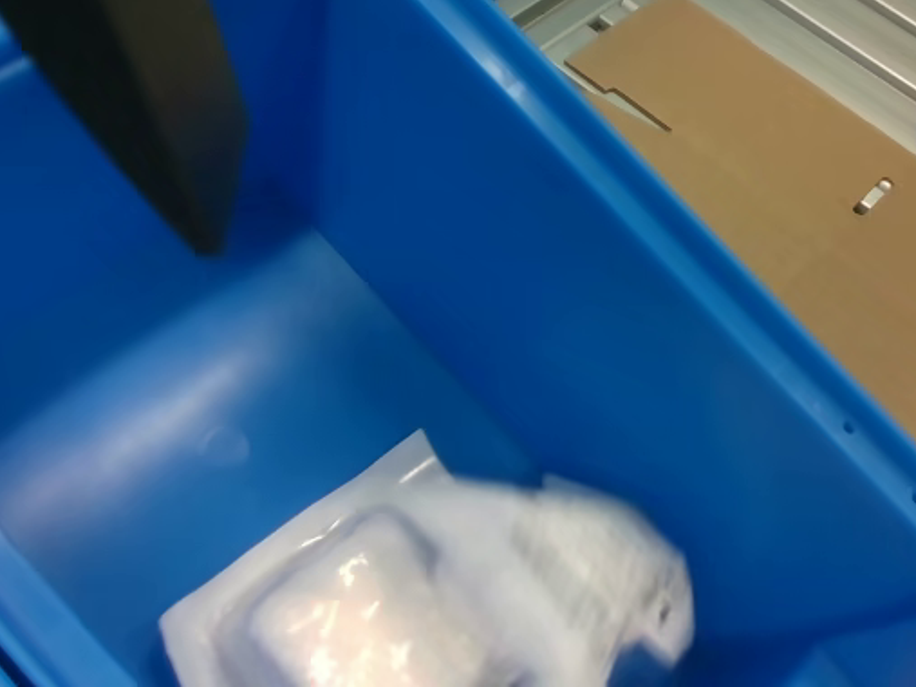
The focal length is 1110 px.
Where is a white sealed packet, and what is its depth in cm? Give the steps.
Pixel: (559, 581)
Opposite edges: (497, 617), (624, 506)
Size in pixels = sqrt((624 - 497)^2 + (617 - 506)^2) = 169 px
Real size ≈ 4.3 cm
Depth = focal length * real size / size in pixels = 1110 * 4.3 / 169 = 28.2 cm
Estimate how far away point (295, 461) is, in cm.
30.6
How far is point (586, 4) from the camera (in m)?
0.498
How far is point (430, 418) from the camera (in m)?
0.325
